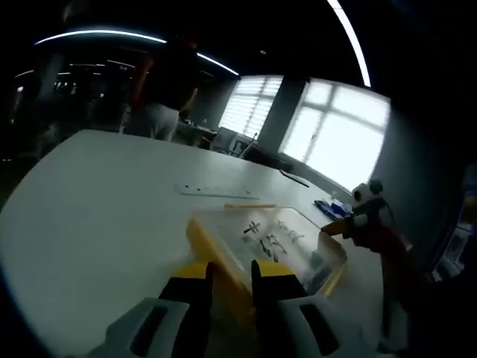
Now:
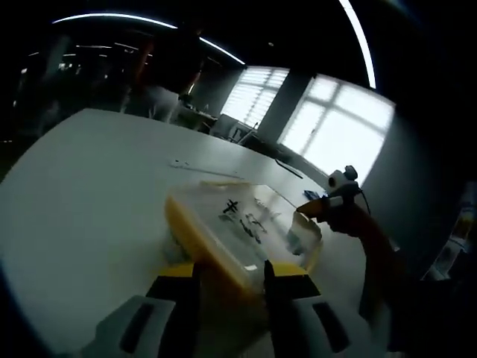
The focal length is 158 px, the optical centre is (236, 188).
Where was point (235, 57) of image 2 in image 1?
[228, 69]
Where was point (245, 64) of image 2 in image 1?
[239, 75]
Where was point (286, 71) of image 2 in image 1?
[280, 78]
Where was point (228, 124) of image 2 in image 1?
[228, 137]
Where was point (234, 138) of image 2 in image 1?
[235, 151]
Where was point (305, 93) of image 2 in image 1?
[301, 99]
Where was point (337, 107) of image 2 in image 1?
[334, 109]
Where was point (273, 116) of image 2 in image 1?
[271, 125]
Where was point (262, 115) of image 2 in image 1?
[261, 125]
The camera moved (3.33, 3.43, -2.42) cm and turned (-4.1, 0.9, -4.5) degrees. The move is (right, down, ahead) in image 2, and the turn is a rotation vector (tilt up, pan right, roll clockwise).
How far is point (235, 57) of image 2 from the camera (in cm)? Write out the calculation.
Match in image 1: (228, 69)
Lens distortion: too large to triangulate
Estimated depth ≈ 324.8 cm
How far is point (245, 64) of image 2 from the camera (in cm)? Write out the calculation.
Match in image 1: (239, 75)
Lens distortion: too large to triangulate
Estimated depth ≈ 355.5 cm
